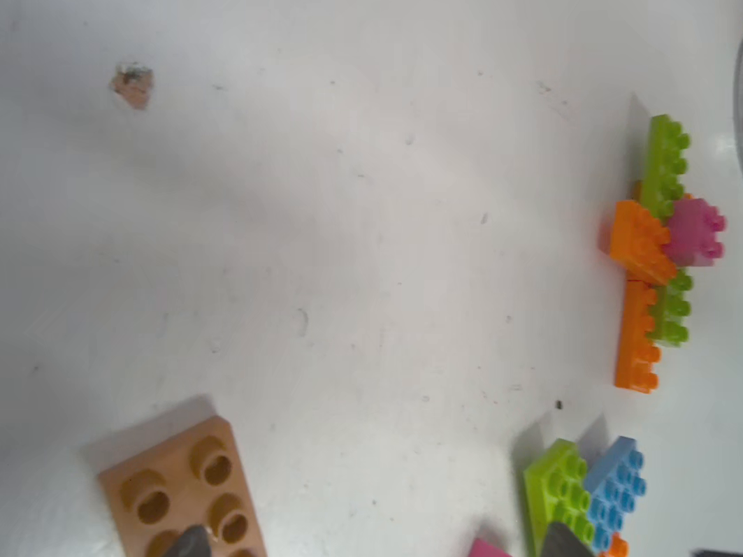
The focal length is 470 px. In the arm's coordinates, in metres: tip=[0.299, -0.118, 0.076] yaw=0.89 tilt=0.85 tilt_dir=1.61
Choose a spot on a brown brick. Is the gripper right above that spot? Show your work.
Brown brick: at (178, 487)
Where the gripper would land: (242, 467)
Offset right in the picture ≈ -0.017 m
Offset up in the picture ≈ -0.001 m
Picture right, in the arm's axes = (cos(yaw), sin(yaw)) = (cos(0.89), sin(0.89)) = (0.629, 0.777)
Picture up, in the arm's axes = (-sin(yaw), cos(yaw)) = (-0.777, 0.629)
Move = offset right * picture right + offset up * picture up = -0.017 * (0.629, 0.777) + (-0.001) * (-0.777, 0.629) = (-0.010, -0.014) m
New position = tip + move = (0.299, -0.118) + (-0.010, -0.014) = (0.289, -0.132) m
Distance to move = sqrt((-0.010)^2 + (-0.014)^2) = 0.017 m
Lined up (within 0.02 m)? 0.017 < 0.02, so yes
